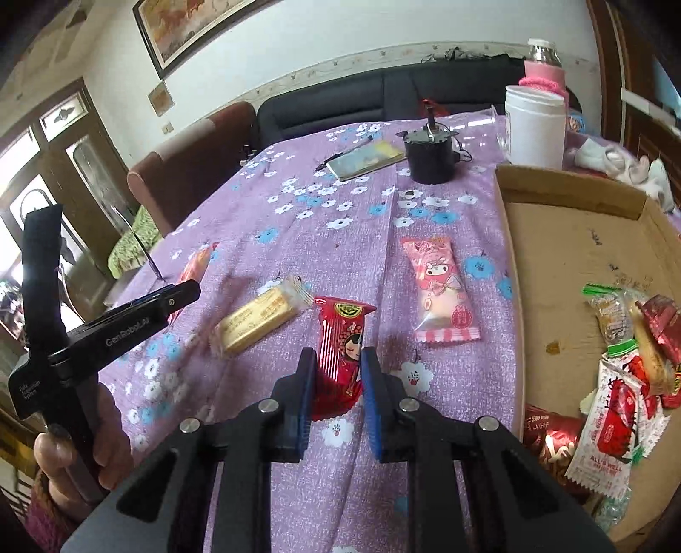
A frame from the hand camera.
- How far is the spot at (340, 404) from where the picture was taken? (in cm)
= 10.9
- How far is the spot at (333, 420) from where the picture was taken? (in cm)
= 14.3
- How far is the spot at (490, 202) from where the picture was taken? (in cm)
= 22.1
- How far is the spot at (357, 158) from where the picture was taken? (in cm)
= 37.2
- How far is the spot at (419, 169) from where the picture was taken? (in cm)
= 27.5
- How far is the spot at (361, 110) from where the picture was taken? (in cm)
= 114.3
